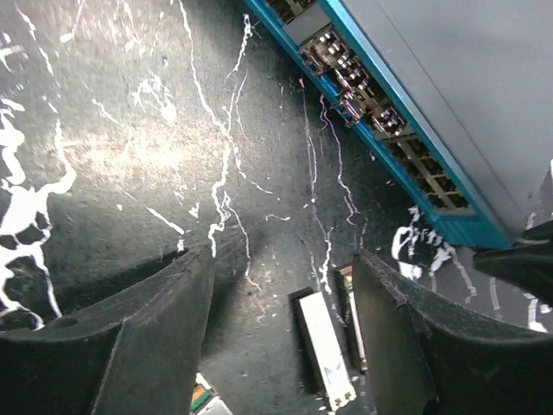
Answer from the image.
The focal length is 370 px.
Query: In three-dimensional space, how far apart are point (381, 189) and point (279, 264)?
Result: 7.7 centimetres
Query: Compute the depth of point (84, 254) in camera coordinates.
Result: 13.9 centimetres
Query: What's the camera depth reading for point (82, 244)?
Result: 13.9 centimetres
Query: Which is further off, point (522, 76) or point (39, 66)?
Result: Point (522, 76)
